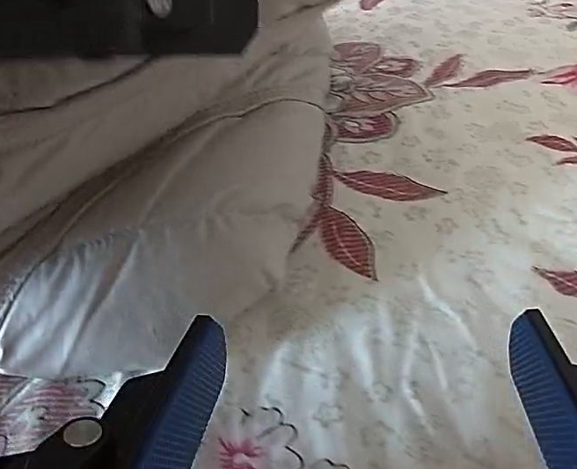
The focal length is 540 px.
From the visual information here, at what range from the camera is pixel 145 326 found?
5.78 inches

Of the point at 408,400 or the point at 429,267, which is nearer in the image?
the point at 408,400

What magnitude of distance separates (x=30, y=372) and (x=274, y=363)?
7.8 cm

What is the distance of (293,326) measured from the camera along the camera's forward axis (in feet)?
0.509

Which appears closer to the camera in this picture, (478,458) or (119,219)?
(478,458)

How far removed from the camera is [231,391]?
144mm

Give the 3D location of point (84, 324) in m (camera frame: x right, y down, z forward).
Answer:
(-0.057, 0.026, 0.144)

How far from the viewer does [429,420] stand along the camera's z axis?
12.5 cm

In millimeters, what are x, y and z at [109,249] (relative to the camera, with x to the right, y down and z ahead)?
(-50, 5, 145)

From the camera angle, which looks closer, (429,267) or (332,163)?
(429,267)

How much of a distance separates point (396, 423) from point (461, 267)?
0.055 metres

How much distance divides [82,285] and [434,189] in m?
0.121

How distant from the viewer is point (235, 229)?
15.3 centimetres

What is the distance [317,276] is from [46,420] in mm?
97

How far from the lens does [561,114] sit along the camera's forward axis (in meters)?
0.204

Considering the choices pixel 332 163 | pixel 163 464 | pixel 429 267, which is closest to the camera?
pixel 163 464

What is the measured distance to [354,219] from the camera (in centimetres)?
18.4

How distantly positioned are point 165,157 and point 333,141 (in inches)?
3.57

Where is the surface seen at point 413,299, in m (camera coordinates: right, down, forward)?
(0.036, 0.019, 0.153)

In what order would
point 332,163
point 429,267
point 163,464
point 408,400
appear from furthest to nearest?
point 332,163, point 429,267, point 408,400, point 163,464

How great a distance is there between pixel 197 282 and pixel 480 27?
0.752 ft

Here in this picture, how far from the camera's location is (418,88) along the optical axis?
23.9 cm

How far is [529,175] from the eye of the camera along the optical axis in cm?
18.1
